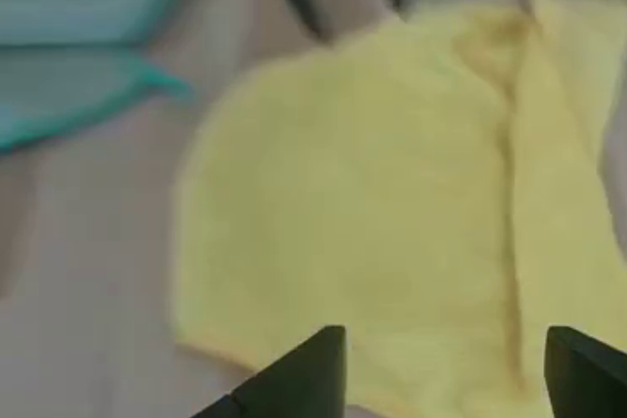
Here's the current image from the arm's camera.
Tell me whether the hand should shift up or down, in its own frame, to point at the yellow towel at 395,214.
down
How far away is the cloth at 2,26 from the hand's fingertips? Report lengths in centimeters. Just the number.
29.2
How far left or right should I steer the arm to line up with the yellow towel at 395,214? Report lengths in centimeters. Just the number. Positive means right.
-1.1
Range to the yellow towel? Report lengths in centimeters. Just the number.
28.0
